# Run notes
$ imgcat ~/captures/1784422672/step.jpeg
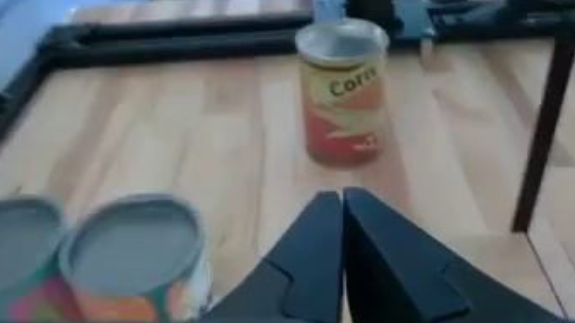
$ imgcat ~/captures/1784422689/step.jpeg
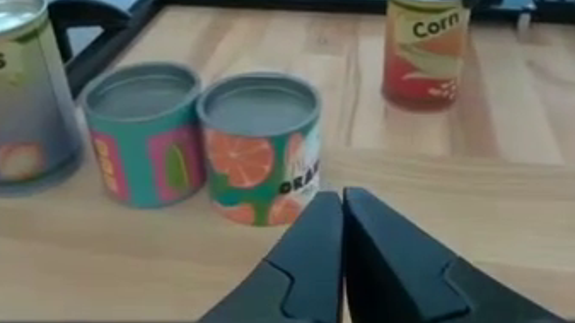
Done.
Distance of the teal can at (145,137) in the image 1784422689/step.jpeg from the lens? Around 0.277 metres.
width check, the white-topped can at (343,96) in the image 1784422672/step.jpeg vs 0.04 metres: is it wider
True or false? True.
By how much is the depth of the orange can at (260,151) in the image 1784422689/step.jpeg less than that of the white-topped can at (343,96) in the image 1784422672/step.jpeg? 0.133 metres.
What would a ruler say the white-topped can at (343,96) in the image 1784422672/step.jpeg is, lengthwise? Around 0.111 metres.
